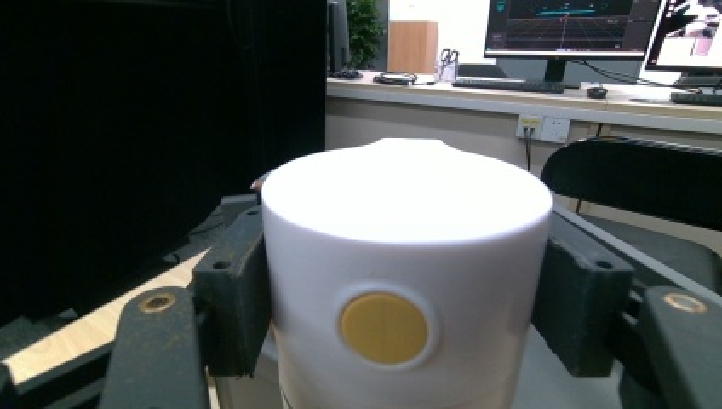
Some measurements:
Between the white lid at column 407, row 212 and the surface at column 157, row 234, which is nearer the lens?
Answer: The white lid at column 407, row 212, by the look of it.
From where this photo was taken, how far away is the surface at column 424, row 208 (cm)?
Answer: Somewhere near 7 cm.
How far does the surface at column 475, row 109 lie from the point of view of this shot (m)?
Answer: Looks like 1.47 m.
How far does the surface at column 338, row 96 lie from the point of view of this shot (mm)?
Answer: 1765 mm or so.
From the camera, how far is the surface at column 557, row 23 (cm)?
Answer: Roughly 151 cm from the viewpoint.
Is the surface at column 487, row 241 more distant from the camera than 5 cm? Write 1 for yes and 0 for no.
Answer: 1
